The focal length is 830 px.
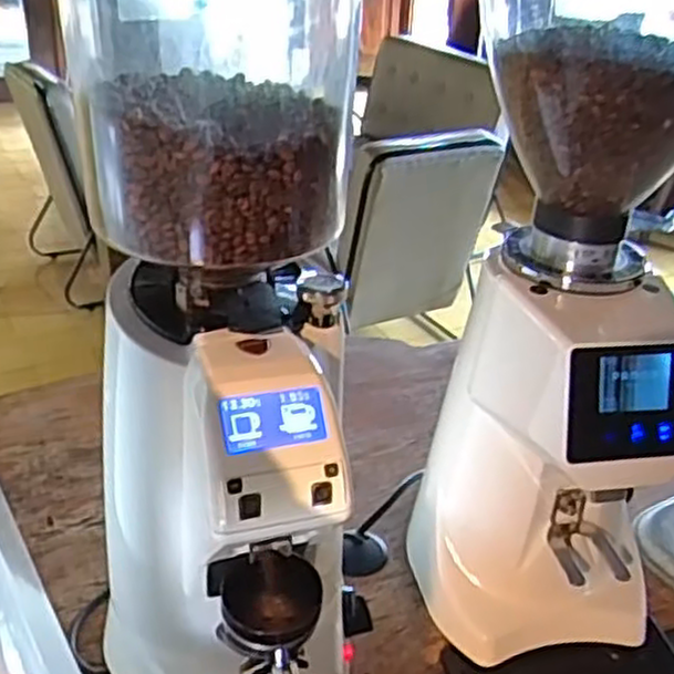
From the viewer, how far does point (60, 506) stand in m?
0.89

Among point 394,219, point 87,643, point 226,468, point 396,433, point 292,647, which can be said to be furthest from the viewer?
point 394,219

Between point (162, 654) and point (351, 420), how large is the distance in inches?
18.17

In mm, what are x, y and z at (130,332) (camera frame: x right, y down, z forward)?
(-137, -3, 561)

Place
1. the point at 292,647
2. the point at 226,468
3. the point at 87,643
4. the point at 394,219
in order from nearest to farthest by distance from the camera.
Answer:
the point at 226,468
the point at 292,647
the point at 87,643
the point at 394,219

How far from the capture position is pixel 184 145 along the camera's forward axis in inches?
18.42

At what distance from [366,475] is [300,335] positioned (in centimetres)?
43.8

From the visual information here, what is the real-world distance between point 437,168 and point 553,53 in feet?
5.91

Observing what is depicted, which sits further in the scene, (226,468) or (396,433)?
(396,433)

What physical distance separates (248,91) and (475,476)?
1.330 ft

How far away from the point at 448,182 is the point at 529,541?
1.80 metres

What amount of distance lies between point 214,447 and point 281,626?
15.2cm

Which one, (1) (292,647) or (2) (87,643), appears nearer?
(1) (292,647)

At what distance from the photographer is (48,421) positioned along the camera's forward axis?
1.02 metres

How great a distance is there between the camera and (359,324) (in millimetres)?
2594

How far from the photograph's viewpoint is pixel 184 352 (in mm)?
543

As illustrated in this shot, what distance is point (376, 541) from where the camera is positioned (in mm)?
862

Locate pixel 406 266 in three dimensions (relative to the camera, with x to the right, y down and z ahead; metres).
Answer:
(0.209, -0.210, 2.466)

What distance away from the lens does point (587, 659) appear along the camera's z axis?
77.4cm

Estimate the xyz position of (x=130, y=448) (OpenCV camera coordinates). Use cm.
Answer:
(-14.7, 8.0, 59.7)

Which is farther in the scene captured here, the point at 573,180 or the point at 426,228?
the point at 426,228

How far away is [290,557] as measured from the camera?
0.57m

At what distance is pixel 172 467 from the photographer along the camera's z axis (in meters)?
0.58
